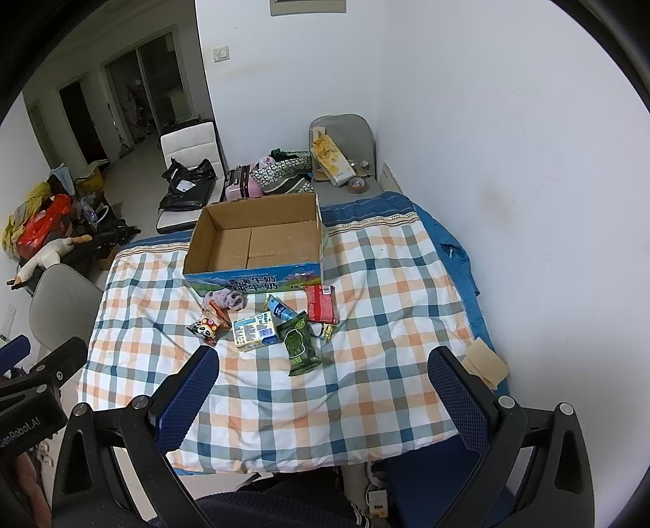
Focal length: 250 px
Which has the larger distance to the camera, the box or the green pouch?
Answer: box
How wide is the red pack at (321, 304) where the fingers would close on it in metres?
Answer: 0.063
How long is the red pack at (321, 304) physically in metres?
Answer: 0.093
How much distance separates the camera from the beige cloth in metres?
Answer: 0.469
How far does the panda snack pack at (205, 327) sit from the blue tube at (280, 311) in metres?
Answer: 0.176
